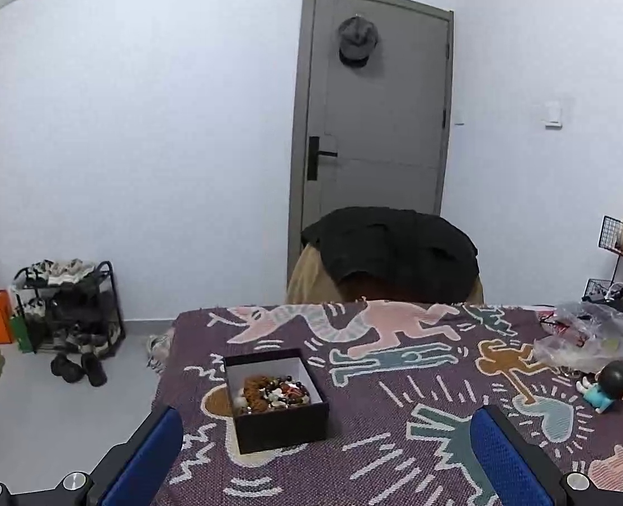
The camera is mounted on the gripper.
1. What distance separates pixel [433, 444] from pixel [244, 37]? (Unit: m)
1.89
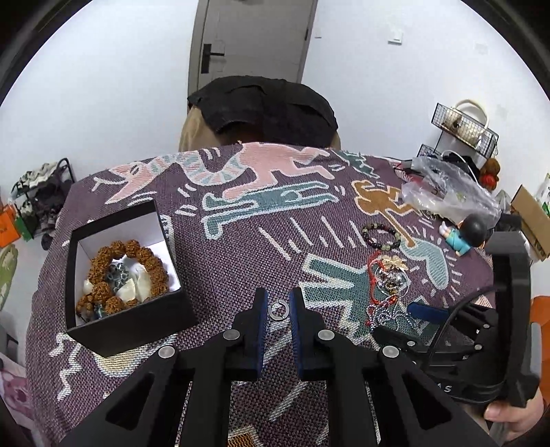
2. What distance separates the open black box at [132, 321] from the black garment at [264, 106]? (Unit: m)
0.63
